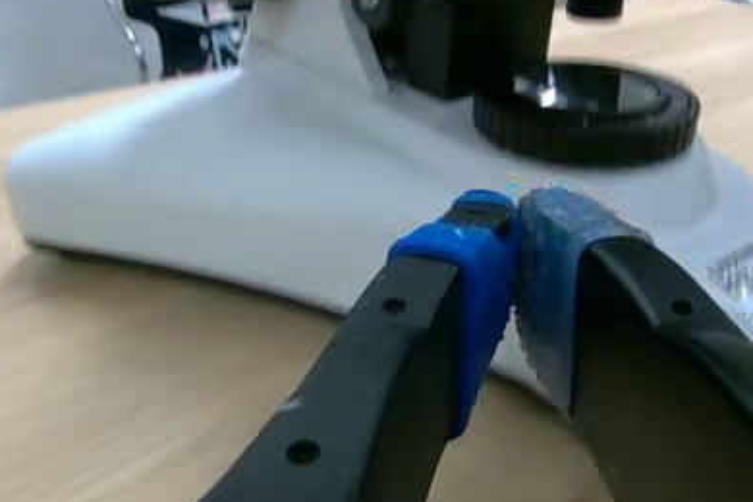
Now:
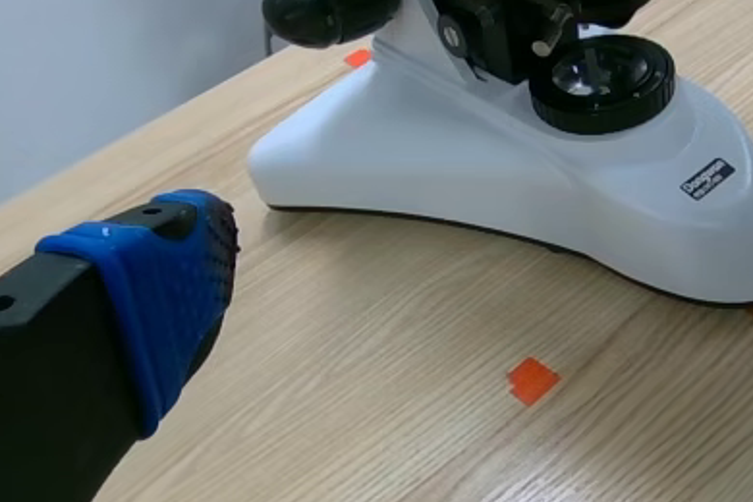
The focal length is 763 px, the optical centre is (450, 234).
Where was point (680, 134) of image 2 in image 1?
[699, 198]
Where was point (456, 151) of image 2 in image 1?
[339, 181]
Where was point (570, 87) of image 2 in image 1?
[541, 99]
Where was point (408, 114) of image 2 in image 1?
[275, 127]
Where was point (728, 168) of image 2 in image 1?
out of view
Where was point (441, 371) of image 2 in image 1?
out of view
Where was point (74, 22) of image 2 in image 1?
out of view
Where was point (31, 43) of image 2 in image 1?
out of view
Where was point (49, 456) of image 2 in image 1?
on the gripper
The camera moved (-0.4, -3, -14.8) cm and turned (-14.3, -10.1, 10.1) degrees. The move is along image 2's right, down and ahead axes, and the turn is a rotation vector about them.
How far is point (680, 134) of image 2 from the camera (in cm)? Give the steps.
Same point in image 1: (699, 198)
Lens distortion: small
With the camera's turn undone = (699, 198) rotated by (14.3, 10.1, -10.1) degrees = (847, -73)
Disparity in y = -73 − 134 = -207 px
Pixels from centre = -73 − 234 = -307 px
Depth = (focal length × move down − pixels from centre × move ahead) ÷ disparity = (763 × (-3) − (-307) × (-14.8)) ÷ (-207) = (-2289 − 4543.6) ÷ (-207) = -6832.6 ÷ (-207) = 33.0 cm
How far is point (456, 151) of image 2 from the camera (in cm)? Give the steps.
Same point in image 1: (339, 181)
Lens distortion: small
With the camera's turn undone = (339, 181) rotated by (14.3, 10.1, -10.1) degrees = (447, -6)
Disparity in y = -6 − 151 = -157 px
Pixels from centre = -6 − 234 = -240 px
Depth = (focal length × move down − pixels from centre × move ahead) ÷ disparity = (763 × (-3) − (-240) × (-14.8)) ÷ (-157) = (-2289 − 3552) ÷ (-157) = -5841 ÷ (-157) = 37.2 cm
